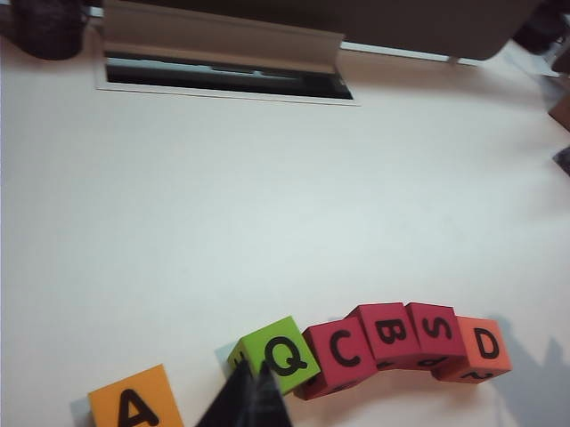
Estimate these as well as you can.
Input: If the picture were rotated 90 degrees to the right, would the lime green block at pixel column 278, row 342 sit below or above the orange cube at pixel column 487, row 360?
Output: Above.
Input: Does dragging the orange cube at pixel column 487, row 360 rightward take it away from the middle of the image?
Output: Yes.
